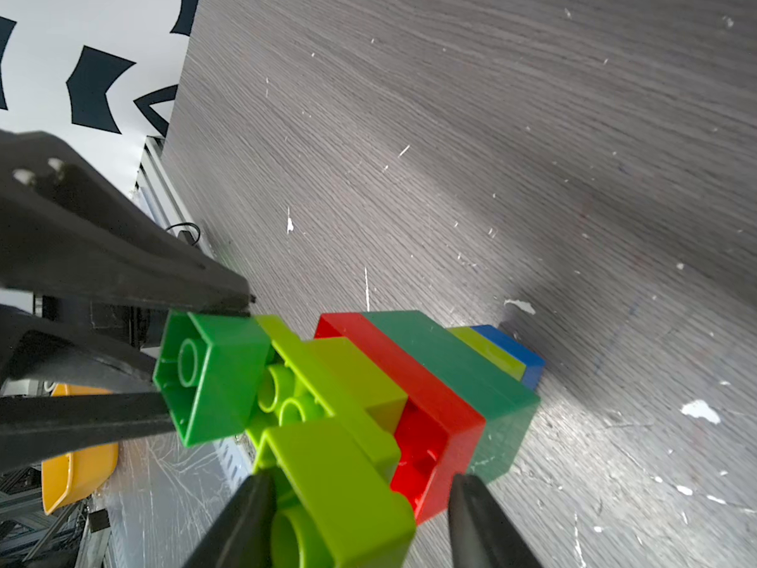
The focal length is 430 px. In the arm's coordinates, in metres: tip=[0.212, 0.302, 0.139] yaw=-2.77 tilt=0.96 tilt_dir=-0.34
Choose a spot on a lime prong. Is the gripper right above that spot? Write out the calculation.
Lime prong: pixel (338, 501)
Going straight down, the gripper lands at: (452, 462)
Error right in the image ~ 0.006 m (measured in the arm's xy plane; from this camera angle, the point appears left of the landing spot)
Error up in the image ~ 0.004 m
Image right, in the arm's axes = (cos(yaw), sin(yaw)) = (cos(-2.77), sin(-2.77)) = (-0.932, -0.363)
Image up, in the arm's axes = (-sin(yaw), cos(yaw)) = (0.363, -0.932)
Move = error right * image right + error up * image up = 0.006 * (-0.932, -0.363) + 0.004 * (0.363, -0.932) = (-0.004, -0.006) m
New position = tip + move = (0.212, 0.302) + (-0.004, -0.006) = (0.208, 0.296) m
Length of the move = sqrt((-0.004)**2 + (-0.006)**2) = 0.007 m
Lined up (within 0.02 m)? 0.007 < 0.02, so yes
